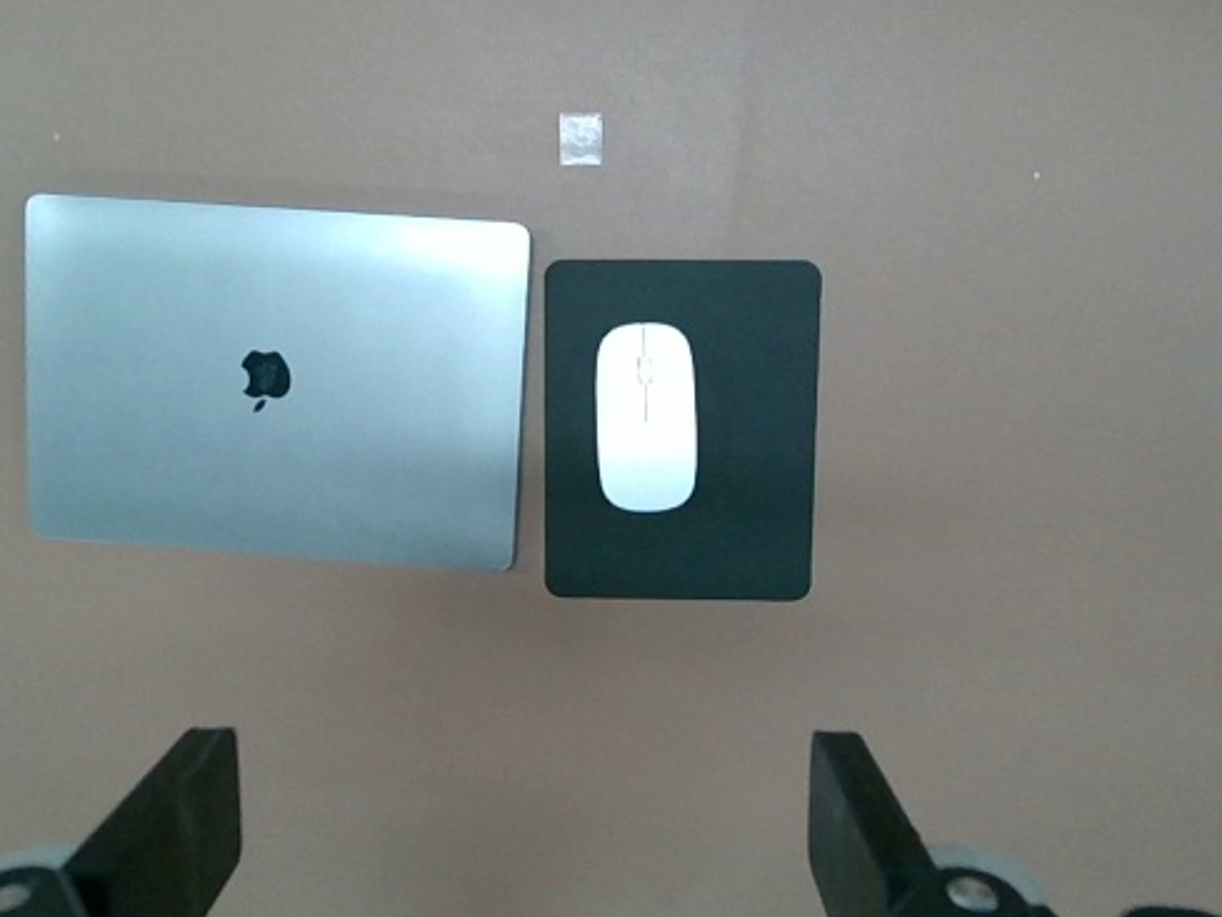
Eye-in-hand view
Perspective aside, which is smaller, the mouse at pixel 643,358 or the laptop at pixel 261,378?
The mouse.
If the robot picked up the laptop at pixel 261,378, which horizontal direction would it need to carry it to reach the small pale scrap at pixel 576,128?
Right.
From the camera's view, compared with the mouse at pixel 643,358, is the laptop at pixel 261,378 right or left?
Left.
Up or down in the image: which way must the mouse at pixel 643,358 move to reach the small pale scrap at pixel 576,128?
Up.
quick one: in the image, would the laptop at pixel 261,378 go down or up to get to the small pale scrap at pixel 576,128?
Up.
